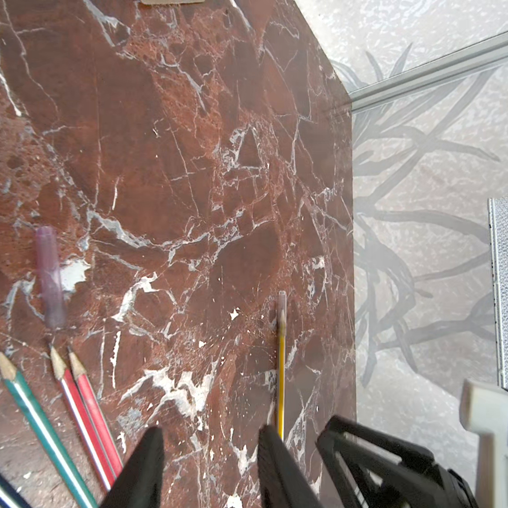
if the hand moves 2 cm straight ahead, does it still fall short of the green pencil @ column 12, row 378
Reply YES or NO. YES
To get my fingers lined up with the green pencil @ column 12, row 378, which way and how far do I move sideways? left: 9.0 cm
